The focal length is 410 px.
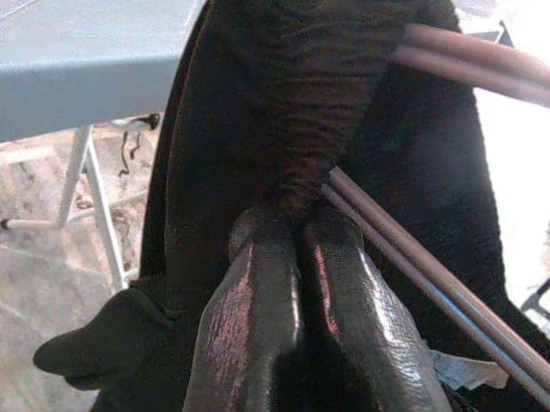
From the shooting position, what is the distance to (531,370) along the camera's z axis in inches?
3.17

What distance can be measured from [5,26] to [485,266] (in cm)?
29.0

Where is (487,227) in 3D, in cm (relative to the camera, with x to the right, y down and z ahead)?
(4.9, 0.5, 9.5)

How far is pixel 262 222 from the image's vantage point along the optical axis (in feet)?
0.255

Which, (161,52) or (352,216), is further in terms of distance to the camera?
(161,52)

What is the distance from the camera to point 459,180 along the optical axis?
9.0 cm

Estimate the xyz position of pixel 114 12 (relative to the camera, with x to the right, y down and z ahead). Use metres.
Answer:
(-0.120, -0.144, 0.300)

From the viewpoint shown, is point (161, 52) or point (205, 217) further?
point (161, 52)

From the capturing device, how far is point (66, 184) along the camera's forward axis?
2.429 feet

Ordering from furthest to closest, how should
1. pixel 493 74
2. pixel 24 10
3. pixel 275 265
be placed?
pixel 24 10, pixel 493 74, pixel 275 265

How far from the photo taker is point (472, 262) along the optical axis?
9.9cm

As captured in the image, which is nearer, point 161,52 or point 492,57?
point 492,57

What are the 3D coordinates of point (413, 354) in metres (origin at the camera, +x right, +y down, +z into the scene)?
(0.018, 0.020, 0.054)

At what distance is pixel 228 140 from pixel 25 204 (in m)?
1.173

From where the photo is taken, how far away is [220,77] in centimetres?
8.9

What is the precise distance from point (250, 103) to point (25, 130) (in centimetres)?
20.6

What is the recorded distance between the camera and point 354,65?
0.076 m

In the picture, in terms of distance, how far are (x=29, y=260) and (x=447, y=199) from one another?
1060mm

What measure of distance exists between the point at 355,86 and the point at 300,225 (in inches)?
1.12

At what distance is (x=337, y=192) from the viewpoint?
0.293ft

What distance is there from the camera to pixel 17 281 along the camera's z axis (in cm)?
89.8

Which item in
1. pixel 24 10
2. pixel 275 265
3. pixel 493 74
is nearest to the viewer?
pixel 275 265

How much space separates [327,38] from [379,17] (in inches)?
0.40
